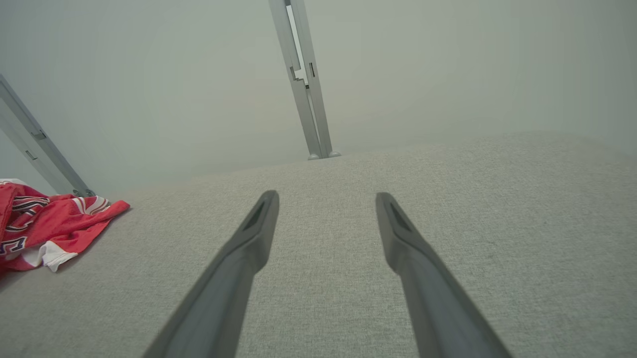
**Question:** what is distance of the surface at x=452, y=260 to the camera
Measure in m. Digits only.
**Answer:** 0.221

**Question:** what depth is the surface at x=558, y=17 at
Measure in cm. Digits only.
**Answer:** 52.0

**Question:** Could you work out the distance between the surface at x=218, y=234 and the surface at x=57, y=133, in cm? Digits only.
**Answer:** 98.2

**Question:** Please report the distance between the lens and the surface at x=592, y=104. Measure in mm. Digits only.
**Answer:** 604

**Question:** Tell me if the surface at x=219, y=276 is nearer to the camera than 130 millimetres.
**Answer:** Yes

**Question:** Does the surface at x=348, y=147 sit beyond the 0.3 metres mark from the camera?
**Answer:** Yes

